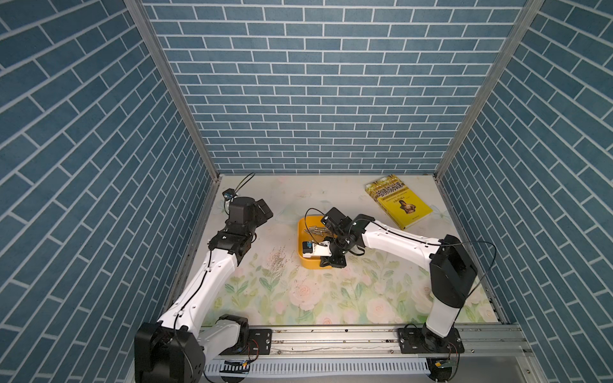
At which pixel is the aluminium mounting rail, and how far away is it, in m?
(338, 341), 0.766 m
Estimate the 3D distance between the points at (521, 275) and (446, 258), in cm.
45.6
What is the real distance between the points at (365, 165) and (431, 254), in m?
0.789
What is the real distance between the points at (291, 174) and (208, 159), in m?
0.418
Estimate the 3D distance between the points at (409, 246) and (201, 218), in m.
0.963
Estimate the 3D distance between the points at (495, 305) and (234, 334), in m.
0.919
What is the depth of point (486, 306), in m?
0.832
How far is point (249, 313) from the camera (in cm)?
81.1
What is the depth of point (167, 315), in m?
0.417
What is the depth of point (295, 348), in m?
0.742
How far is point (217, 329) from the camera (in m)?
0.573
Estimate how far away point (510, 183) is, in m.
0.815
